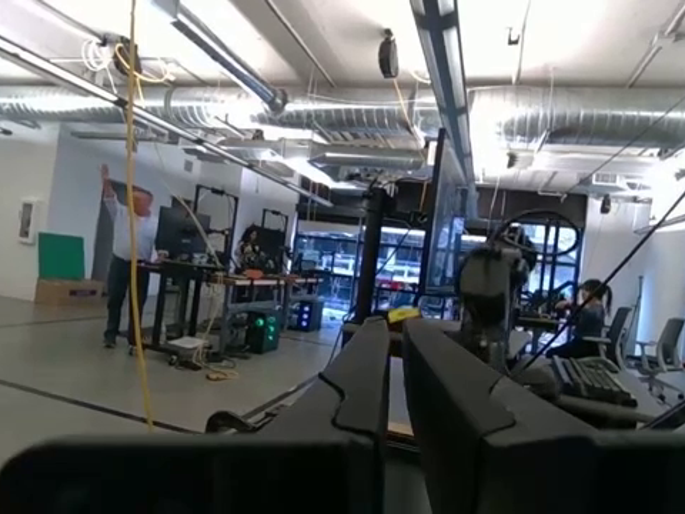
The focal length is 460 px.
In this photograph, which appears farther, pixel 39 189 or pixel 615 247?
pixel 39 189

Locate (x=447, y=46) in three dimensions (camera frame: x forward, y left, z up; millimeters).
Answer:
(2790, -639, 1279)

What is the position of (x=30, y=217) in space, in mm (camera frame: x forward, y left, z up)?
(6104, 4063, 512)

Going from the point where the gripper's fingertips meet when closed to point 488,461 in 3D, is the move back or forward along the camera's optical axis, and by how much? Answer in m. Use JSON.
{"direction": "back", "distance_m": 0.052}

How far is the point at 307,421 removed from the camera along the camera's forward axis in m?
0.061

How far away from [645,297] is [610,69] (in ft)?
8.496

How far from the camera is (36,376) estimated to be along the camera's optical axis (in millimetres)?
3471

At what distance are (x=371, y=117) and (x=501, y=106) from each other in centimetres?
118.4

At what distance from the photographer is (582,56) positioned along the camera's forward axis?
3342 mm

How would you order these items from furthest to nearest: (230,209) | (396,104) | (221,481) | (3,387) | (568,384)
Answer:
1. (230,209)
2. (396,104)
3. (3,387)
4. (568,384)
5. (221,481)

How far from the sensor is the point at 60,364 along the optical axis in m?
3.816

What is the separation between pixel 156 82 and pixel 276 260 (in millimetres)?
2243

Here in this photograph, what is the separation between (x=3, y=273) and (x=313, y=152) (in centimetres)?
436.2

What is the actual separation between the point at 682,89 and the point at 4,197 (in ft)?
24.950

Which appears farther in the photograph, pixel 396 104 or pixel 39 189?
pixel 39 189

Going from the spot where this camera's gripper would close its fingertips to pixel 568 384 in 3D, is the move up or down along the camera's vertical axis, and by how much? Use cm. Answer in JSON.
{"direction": "down", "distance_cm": 29.0}

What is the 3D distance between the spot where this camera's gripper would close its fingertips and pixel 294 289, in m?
5.747

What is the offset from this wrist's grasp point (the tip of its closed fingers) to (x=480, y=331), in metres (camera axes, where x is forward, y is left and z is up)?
(0.416, -0.145, -0.066)

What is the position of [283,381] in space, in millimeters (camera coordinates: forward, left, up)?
(4065, 517, -1097)

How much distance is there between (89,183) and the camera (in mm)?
6384

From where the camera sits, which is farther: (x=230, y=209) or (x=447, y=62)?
(x=230, y=209)

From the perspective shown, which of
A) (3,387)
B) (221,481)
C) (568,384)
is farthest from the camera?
(3,387)

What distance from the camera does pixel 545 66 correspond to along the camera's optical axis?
352.1 cm

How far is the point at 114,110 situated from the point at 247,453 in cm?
596.1

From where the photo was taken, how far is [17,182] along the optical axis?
6180mm

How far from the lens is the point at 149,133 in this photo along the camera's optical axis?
598.2cm

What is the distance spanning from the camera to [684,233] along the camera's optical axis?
15.068 feet
